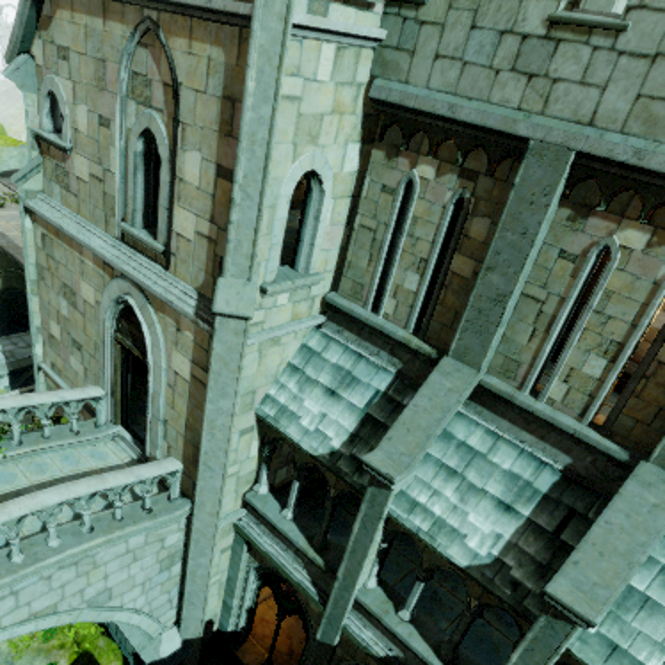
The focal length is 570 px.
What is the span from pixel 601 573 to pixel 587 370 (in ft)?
9.26

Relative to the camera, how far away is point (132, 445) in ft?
42.4

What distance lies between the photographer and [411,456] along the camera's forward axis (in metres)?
9.30

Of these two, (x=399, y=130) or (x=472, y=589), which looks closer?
(x=472, y=589)

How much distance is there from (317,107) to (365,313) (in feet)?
11.8

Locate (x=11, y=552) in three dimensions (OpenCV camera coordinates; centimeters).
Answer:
(-551, 376, 877)

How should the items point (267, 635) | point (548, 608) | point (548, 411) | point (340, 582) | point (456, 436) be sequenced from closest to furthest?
point (548, 608), point (548, 411), point (456, 436), point (340, 582), point (267, 635)

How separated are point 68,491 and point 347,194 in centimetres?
724

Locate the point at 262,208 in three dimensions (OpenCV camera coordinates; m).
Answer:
(-1.11, -1.84, 8.96)

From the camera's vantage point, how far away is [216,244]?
31.7 ft

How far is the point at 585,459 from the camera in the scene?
8.93 m

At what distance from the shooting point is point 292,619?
16352 millimetres

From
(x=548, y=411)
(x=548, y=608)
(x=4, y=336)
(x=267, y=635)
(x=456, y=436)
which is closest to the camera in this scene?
(x=548, y=608)

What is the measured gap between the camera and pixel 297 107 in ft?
29.5

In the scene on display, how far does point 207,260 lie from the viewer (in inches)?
390

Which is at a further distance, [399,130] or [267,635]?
[267,635]

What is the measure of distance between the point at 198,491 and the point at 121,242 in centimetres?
535

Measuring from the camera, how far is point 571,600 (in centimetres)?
752

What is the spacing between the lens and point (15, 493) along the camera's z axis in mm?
10533

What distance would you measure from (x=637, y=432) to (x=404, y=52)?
6.52 m

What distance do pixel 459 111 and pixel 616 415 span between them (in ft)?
16.0

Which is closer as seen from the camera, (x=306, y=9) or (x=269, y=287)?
(x=306, y=9)

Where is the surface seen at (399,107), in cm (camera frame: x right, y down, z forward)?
(97, -343, 969)
